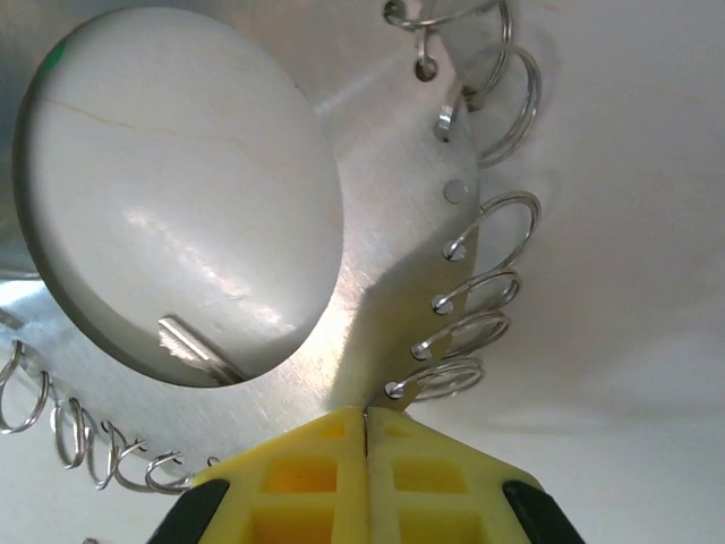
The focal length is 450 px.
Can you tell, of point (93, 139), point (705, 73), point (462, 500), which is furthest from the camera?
point (93, 139)

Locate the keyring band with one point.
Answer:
(380, 285)

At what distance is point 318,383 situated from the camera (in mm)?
103

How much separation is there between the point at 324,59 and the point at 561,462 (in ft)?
0.366

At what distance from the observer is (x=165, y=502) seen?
0.459 feet

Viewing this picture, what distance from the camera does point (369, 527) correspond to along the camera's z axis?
0.177 feet

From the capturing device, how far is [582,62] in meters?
0.087

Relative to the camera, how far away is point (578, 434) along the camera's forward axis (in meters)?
0.110

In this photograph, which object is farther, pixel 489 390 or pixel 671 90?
pixel 489 390

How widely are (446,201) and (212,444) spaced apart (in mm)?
86

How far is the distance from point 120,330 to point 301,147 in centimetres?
7.1

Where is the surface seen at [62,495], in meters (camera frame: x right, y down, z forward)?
(-0.099, 0.074, 0.147)

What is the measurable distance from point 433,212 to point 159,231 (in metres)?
0.069

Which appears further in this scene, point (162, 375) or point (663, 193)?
point (162, 375)

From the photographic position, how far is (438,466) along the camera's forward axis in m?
0.071

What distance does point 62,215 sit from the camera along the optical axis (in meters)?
0.114

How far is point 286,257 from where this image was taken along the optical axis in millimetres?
108

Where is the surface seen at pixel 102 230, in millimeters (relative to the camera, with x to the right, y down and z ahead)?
(-66, -11, 114)
